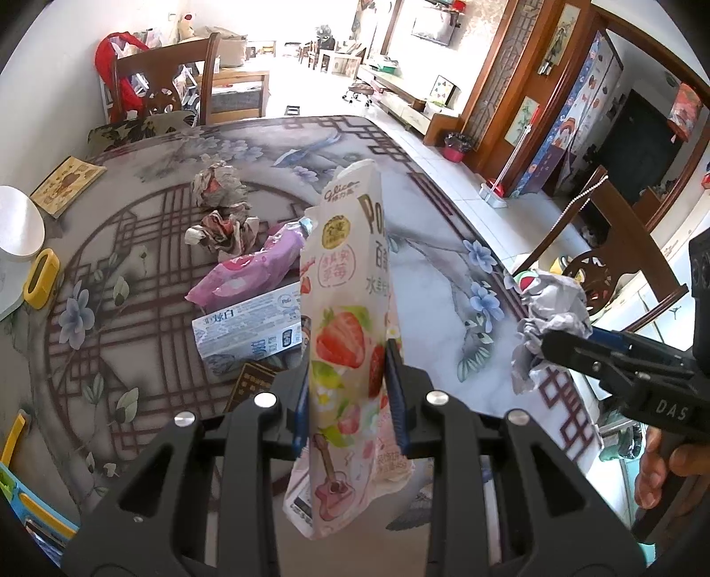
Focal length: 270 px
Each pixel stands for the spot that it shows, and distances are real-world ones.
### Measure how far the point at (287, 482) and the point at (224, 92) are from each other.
Looks like 2262 millimetres.

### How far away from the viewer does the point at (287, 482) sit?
The depth is 175 millimetres.

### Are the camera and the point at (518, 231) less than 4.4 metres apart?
yes

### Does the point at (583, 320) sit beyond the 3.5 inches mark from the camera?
yes

